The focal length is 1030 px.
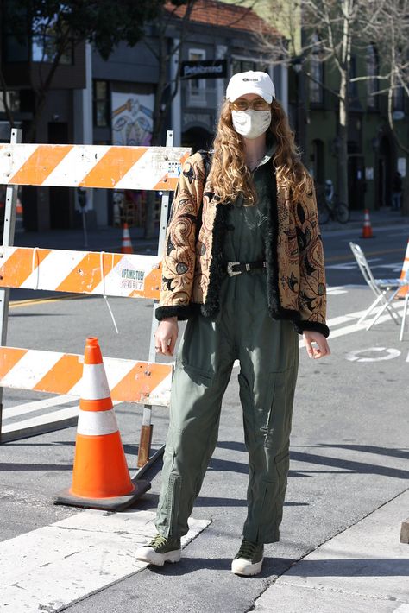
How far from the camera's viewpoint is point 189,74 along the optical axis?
30000mm

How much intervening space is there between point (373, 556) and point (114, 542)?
1170 millimetres

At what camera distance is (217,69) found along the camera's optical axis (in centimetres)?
2969

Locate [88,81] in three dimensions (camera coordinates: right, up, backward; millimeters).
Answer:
(-3724, 7212, -33062)

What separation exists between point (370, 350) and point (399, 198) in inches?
1495

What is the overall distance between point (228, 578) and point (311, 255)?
1414 mm

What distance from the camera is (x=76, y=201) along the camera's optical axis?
32.5 meters

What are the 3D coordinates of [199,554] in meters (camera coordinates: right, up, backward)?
(-0.02, -1.11, -4.61)

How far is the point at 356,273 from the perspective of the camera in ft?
58.9

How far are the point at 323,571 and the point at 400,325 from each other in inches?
304

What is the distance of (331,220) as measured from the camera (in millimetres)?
35312

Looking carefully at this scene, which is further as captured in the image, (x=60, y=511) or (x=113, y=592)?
(x=60, y=511)

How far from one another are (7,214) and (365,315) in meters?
6.22

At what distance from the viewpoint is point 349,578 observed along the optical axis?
14.2ft

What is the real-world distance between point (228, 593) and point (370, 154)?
46.4m

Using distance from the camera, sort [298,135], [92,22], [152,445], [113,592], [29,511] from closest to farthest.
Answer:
[113,592] → [29,511] → [152,445] → [92,22] → [298,135]

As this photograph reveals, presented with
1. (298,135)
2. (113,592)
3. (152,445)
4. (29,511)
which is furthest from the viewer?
(298,135)

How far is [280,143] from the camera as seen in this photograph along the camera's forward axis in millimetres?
4426

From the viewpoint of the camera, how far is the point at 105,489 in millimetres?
5258

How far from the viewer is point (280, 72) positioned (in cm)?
4325

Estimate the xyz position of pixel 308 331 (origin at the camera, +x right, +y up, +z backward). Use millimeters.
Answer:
(445, -105, -4410)

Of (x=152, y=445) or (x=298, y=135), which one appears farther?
(x=298, y=135)
